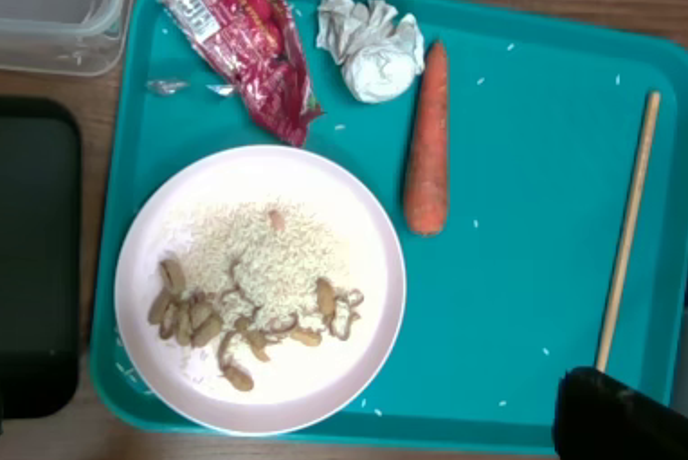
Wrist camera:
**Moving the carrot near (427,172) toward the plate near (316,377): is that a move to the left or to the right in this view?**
left

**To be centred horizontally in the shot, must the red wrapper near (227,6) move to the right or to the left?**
right

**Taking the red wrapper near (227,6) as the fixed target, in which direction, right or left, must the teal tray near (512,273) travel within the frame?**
left

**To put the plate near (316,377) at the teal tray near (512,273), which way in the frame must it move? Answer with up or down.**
up

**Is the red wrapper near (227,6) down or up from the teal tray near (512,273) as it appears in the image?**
up

